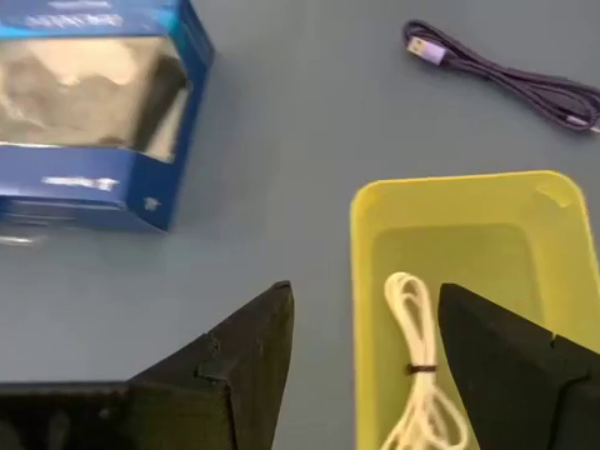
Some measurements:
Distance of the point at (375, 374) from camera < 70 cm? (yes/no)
Yes
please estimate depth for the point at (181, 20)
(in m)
Around 0.329 m.
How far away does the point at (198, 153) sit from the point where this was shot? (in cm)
Depth: 35.4 cm.
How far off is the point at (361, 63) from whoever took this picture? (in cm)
The depth is 34.9 cm.
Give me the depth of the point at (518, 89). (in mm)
Depth: 302 mm.
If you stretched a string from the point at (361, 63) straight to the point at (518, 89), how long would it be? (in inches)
Roughly 5.1 in.
